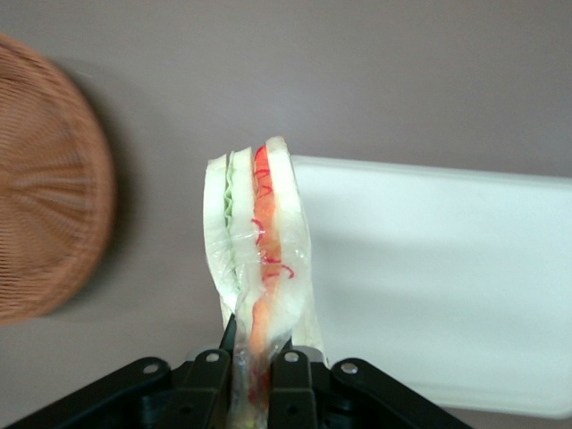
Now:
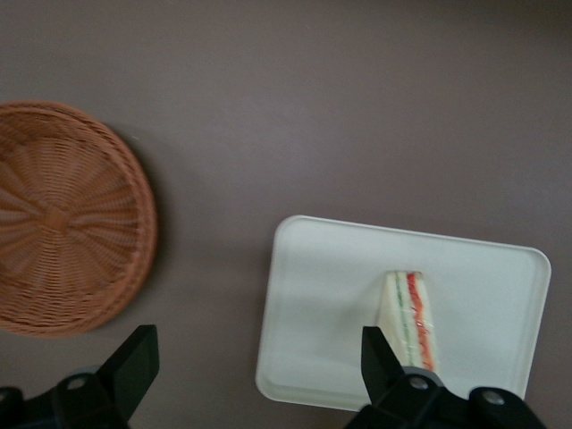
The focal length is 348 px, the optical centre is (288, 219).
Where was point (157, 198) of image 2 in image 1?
[118, 149]
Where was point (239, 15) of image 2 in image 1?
out of view
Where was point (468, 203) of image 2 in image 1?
[510, 131]
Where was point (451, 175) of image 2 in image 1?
[487, 96]
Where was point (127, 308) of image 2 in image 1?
[94, 286]
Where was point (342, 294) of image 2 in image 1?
[354, 256]
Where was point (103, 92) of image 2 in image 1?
[36, 15]
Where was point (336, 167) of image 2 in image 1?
[338, 95]
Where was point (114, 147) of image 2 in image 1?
[48, 77]
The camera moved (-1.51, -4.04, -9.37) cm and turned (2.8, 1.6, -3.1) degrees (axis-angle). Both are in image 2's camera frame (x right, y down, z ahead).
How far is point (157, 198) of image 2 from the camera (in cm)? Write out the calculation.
Match in image 1: (118, 149)
Lens distortion: small
Corrected for the turn = (118, 149) rotated by (-2.8, -1.6, 3.1) degrees = (111, 156)
Parallax in x = 111 − 157 = -46 px
Pixels from centre = 111 − 288 = -177 px
Depth = (focal length × move right − pixels from centre × move ahead) ÷ parallax = (348 × (-1.51) − (-177) × (-9.37)) ÷ (-46) = (-525.48 − 1658.49) ÷ (-46) = -2183.97 ÷ (-46) = 47.5 cm
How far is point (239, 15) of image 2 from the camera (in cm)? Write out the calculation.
Match in image 1: out of view, so can't triangulate
Depth by eye ≈ 45.0 cm
